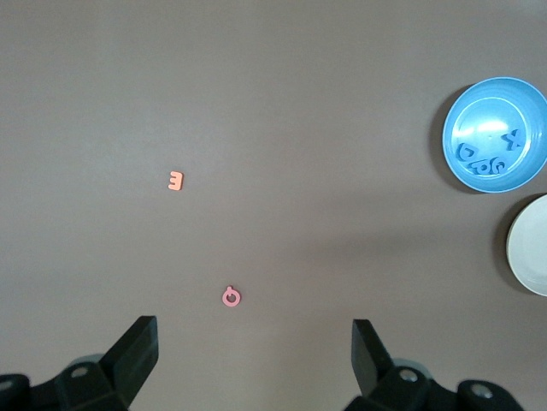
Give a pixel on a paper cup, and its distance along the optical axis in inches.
I can't answer that: there isn't a paper cup in the photo.
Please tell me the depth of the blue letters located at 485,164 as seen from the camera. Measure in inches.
The depth of the blue letters located at 485,164 is 23.5 inches.
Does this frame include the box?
No.
